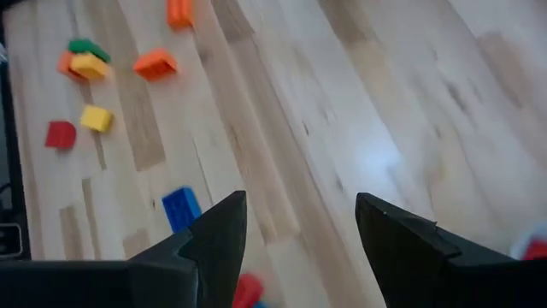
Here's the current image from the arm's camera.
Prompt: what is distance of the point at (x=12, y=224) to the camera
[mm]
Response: 373 mm

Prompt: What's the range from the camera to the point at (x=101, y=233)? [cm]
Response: 36.3 cm

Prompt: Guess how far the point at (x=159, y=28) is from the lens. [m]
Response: 0.417 m

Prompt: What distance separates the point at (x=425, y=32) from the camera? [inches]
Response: 12.8 in

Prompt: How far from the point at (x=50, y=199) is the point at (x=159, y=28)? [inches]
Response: 11.7 in

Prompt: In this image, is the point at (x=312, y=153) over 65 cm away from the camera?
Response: no

